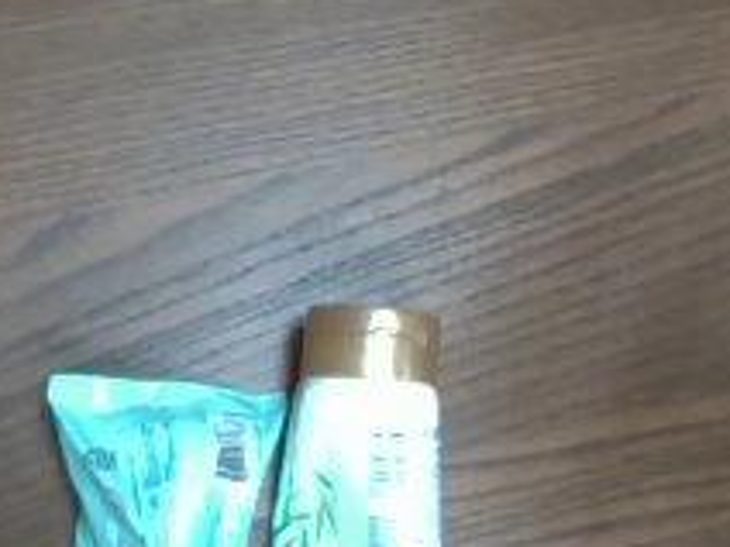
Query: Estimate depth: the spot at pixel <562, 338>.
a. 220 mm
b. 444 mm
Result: b. 444 mm
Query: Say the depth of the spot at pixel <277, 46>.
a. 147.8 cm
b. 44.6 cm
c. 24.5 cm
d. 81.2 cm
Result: b. 44.6 cm
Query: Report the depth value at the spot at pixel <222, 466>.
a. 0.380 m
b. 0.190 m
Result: a. 0.380 m
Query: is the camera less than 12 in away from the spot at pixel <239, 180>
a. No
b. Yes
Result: a. No
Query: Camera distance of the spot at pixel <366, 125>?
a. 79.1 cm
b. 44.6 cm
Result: b. 44.6 cm
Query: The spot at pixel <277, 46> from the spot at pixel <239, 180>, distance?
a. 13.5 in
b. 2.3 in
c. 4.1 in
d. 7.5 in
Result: b. 2.3 in
